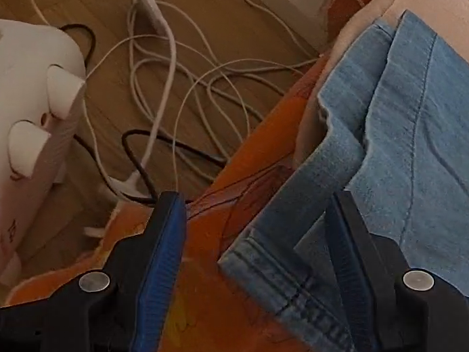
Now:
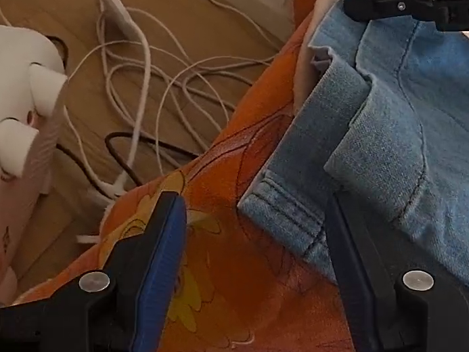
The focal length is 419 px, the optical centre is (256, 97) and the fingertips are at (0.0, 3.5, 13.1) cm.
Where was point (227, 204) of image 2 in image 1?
[209, 257]
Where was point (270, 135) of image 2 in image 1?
[263, 189]
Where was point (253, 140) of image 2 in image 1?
[245, 193]
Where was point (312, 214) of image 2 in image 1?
[290, 277]
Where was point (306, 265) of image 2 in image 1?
[278, 323]
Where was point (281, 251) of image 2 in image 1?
[257, 306]
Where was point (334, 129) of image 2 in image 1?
[327, 200]
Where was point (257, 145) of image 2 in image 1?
[248, 199]
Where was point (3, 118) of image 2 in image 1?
[17, 120]
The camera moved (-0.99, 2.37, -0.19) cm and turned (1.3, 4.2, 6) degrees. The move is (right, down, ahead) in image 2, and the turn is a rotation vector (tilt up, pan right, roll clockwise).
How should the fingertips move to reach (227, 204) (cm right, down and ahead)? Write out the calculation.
Same point in image 1: (209, 257)
Lens distortion: too large to triangulate
Depth by eye: about 13.6 cm
Right of the camera = (x - centre x) * depth / focal length = (227 - 256) * 13.6 / 419 = -0.9 cm
Down from the camera = (y - centre y) * depth / focal length = (204 - 97) * 13.6 / 419 = 3.5 cm
Offset = (right, down, depth) - fingertips = (-0.9, 3.5, 13.6) - (0.0, 3.5, 13.1) = (-0.9, 0.0, 0.5) cm
Between the fingers? maybe
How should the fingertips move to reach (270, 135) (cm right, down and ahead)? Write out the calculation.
Same point in image 1: (263, 189)
Lens distortion: small
Without the rotation = (263, 189) rotated by (-1.3, -4.2, -6) degrees = (242, 199)
Disparity in y = 199 - 135 = 64 px
Pixels from centre = 199 - 97 = 102 px
Depth = (focal length * move down - pixels from centre * move ahead) / disparity = (419 * 2.37 - 102 * (-0.19)) / 64 = (993.03 - (-19.38)) / 64 = 1012.41 / 64 = 15.8 cm
Right of the camera = (x - centre x) * depth / focal length = (270 - 256) * 15.8 / 419 = 0.5 cm
Down from the camera = (y - centre y) * depth / focal length = (135 - 97) * 15.8 / 419 = 1.4 cm
Offset = (right, down, depth) - fingertips = (0.5, 1.4, 15.8) - (0.0, 3.5, 13.1) = (0.5, -2.1, 2.7) cm
Between the fingers? no
